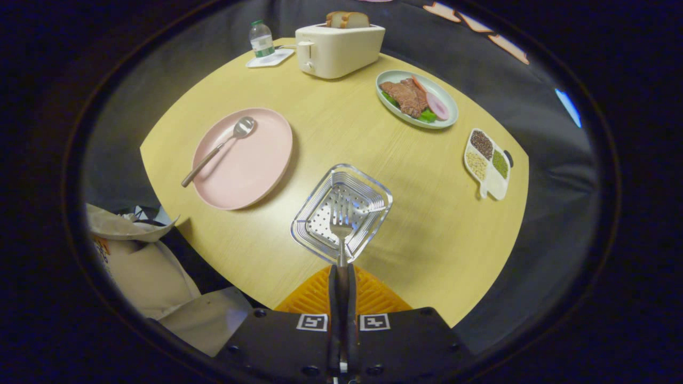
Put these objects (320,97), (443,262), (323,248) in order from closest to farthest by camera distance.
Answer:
(323,248) → (443,262) → (320,97)

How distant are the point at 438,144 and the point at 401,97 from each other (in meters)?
0.134

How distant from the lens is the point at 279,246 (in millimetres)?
270

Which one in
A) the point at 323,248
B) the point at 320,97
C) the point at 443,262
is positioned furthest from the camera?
the point at 320,97

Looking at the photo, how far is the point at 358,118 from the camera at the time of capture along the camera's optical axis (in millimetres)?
311

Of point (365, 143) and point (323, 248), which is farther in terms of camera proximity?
point (365, 143)

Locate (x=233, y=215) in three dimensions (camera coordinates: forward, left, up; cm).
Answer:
(27.3, 20.4, -3.4)

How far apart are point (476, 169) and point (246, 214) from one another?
18.52 inches

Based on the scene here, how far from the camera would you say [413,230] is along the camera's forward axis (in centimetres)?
28.8

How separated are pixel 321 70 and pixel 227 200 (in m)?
0.365

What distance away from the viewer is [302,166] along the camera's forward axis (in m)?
0.291

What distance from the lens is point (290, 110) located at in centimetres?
30.6

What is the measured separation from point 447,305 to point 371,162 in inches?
15.47

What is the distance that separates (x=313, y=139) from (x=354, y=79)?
22.5 centimetres

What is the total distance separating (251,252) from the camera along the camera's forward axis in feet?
0.871

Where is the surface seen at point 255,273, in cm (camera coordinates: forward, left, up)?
(26.1, 16.3, -15.7)

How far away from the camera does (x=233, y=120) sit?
0.266m

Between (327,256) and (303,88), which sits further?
(303,88)

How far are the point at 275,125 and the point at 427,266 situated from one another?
415mm

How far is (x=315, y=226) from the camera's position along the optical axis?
26.7 centimetres

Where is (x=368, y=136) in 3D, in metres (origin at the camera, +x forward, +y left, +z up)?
(0.306, -0.043, 0.133)

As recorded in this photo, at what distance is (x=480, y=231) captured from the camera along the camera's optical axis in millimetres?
295

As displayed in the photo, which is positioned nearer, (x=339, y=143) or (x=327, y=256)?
(x=327, y=256)
